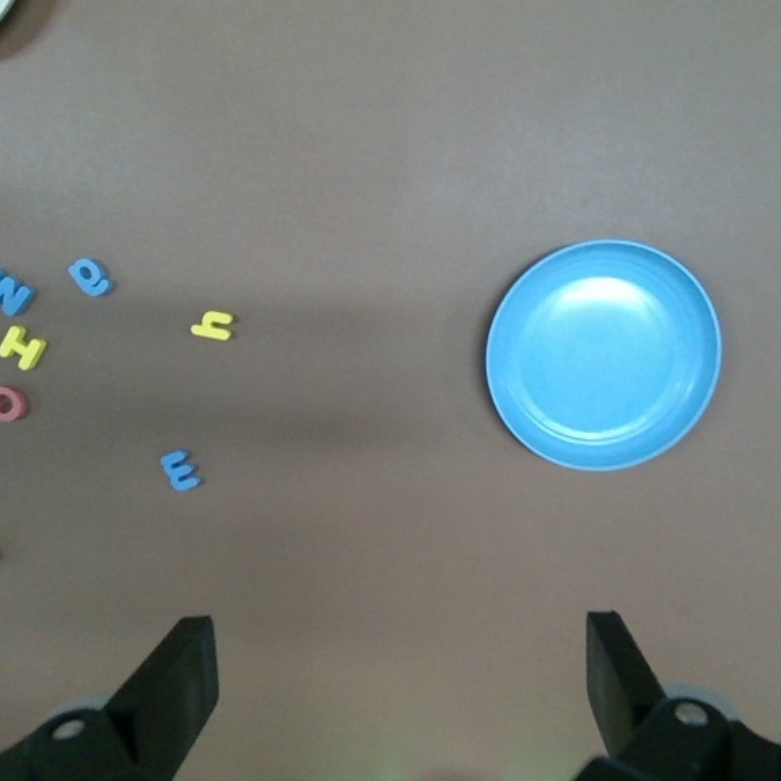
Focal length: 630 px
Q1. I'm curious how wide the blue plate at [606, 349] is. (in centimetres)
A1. Something like 19.5 cm.

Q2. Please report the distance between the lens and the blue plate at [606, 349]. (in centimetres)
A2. Around 54.4 cm.

